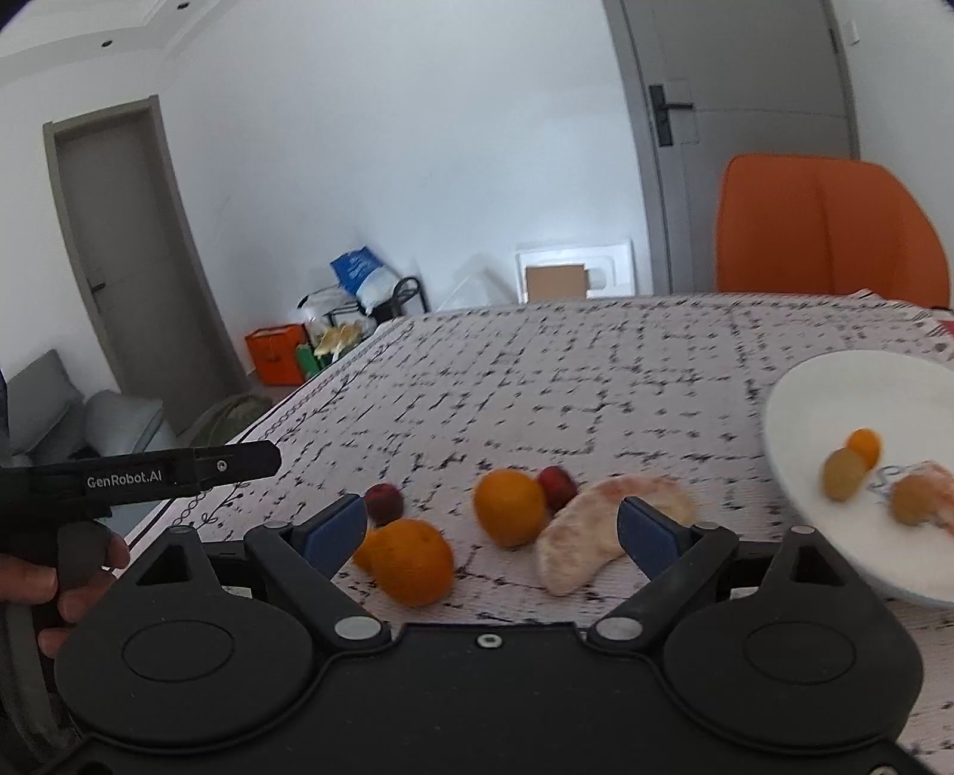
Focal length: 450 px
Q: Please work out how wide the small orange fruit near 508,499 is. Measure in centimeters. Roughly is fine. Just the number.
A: 4
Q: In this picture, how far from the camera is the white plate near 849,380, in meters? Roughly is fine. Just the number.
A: 0.22
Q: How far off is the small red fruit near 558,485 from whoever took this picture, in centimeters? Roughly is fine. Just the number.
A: 23
